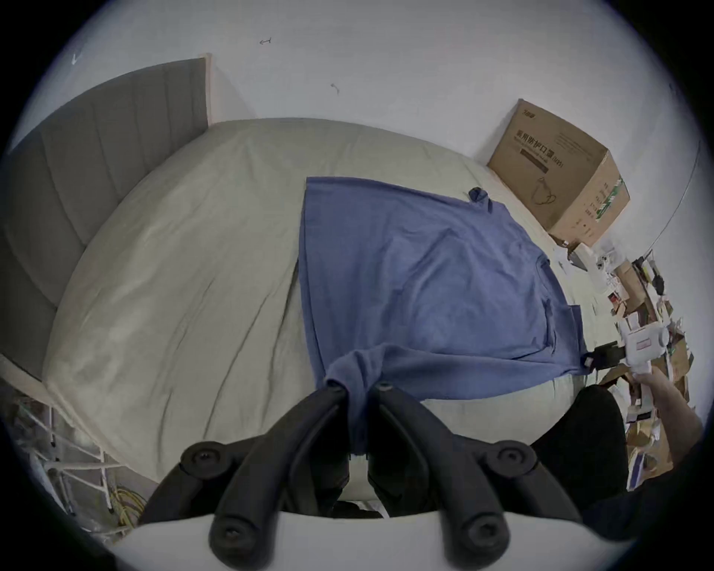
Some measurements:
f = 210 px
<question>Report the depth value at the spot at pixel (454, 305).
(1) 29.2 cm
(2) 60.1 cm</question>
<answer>1</answer>
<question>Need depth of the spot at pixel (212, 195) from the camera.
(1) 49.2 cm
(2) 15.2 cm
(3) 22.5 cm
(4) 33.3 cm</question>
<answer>4</answer>
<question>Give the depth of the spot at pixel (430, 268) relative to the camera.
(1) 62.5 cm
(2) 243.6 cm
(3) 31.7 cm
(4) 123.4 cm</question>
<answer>3</answer>
